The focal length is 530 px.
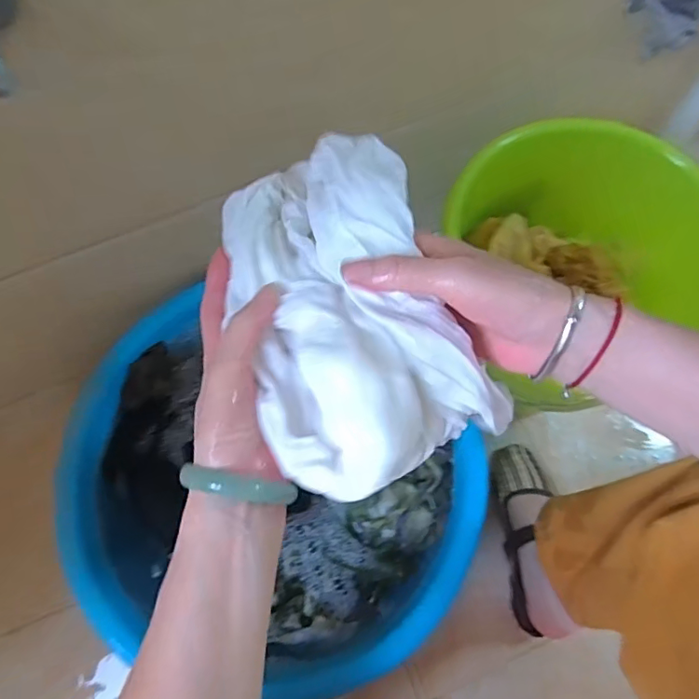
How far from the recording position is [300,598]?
59.8 centimetres

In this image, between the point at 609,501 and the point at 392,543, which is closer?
the point at 609,501

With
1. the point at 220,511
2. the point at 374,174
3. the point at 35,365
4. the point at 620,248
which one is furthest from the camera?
the point at 35,365

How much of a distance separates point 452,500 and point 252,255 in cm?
41.4

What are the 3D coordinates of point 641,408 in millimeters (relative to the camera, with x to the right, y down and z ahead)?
(157, 32, 282)

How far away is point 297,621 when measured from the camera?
587 mm

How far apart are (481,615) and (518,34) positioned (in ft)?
2.32

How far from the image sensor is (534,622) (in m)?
0.67

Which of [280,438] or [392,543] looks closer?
[280,438]

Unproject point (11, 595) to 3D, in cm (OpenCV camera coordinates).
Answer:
(-48.9, 35.5, 76.0)

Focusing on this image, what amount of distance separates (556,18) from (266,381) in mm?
696

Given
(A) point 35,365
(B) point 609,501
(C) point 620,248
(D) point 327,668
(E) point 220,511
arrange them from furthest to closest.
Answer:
(A) point 35,365
(C) point 620,248
(D) point 327,668
(B) point 609,501
(E) point 220,511

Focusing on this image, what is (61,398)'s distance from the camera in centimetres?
86.3

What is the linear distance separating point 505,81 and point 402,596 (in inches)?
23.17

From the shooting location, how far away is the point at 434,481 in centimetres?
62.3

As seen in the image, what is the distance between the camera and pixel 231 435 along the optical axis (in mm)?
290

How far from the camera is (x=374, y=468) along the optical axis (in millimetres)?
268

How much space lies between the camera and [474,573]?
72.5 cm

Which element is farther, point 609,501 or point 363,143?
point 609,501

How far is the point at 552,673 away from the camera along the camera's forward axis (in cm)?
67.6

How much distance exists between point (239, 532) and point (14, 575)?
0.70 metres

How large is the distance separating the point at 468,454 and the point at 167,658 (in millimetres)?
437

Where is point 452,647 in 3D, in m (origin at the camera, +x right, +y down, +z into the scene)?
(0.138, 0.400, 0.706)
